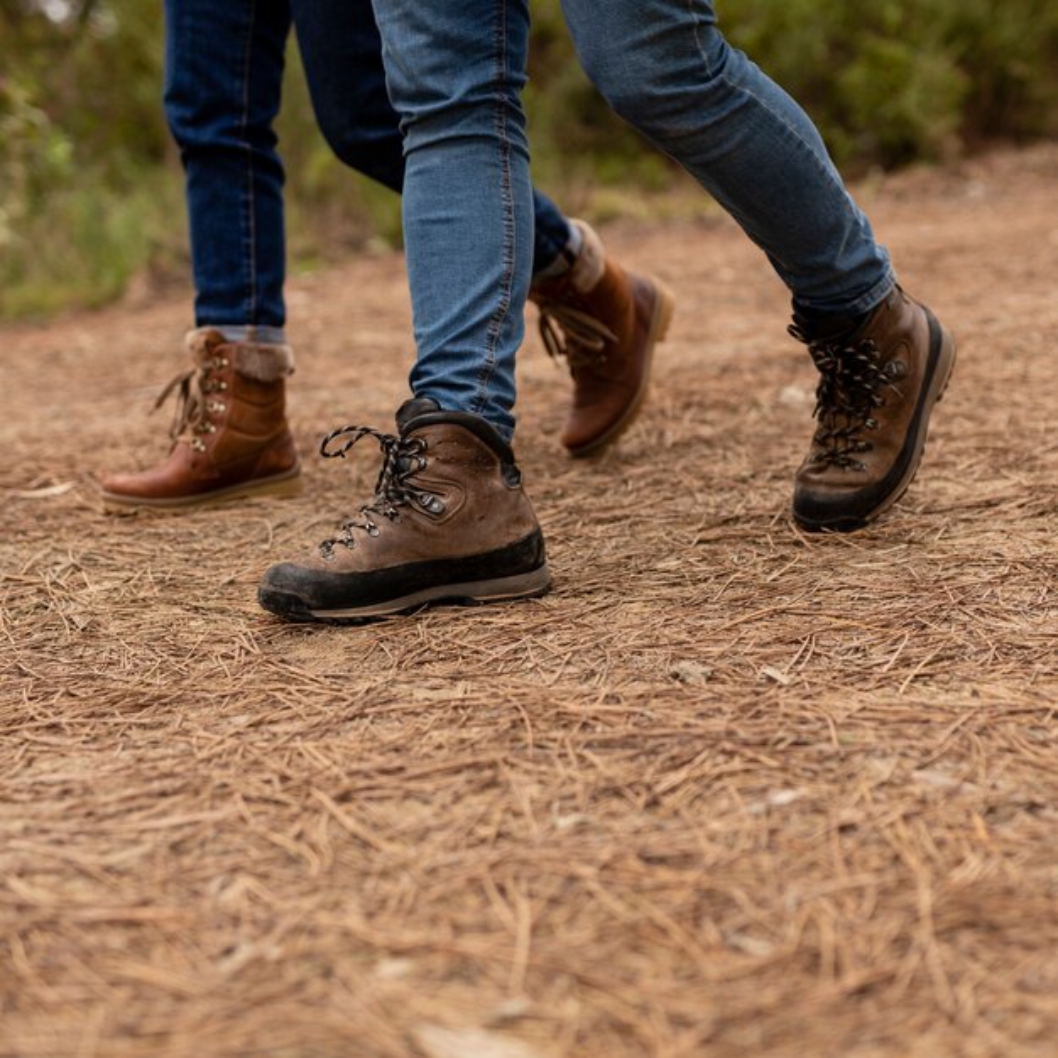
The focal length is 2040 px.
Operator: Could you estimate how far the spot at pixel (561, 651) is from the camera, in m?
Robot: 2.033 meters
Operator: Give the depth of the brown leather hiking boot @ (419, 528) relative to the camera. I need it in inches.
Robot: 84.6 inches
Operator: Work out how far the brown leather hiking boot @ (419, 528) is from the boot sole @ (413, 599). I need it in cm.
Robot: 7.7 centimeters
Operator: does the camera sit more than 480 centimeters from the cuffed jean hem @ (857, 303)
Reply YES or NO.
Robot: NO
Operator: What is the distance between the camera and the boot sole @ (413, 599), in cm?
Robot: 216.3 centimeters
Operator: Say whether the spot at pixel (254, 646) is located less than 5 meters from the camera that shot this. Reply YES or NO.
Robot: YES
